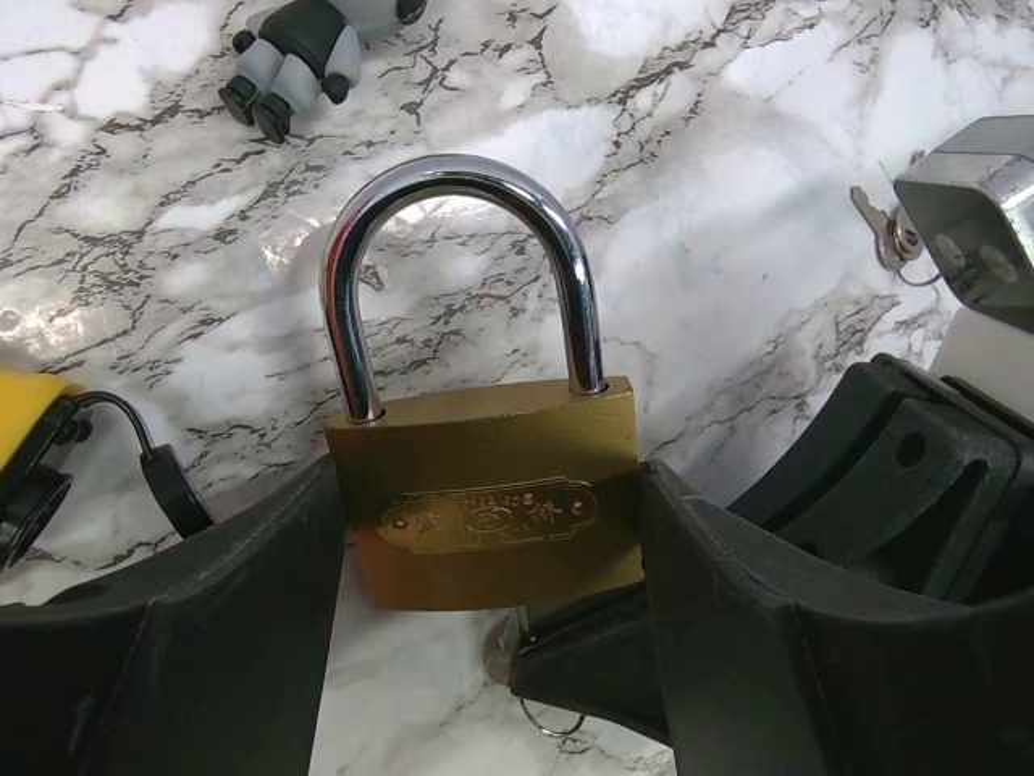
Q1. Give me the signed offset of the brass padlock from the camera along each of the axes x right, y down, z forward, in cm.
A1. (-0.7, 2.2, 13.8)

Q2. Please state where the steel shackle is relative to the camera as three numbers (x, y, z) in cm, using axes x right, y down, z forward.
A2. (-1.8, -3.9, 11.4)

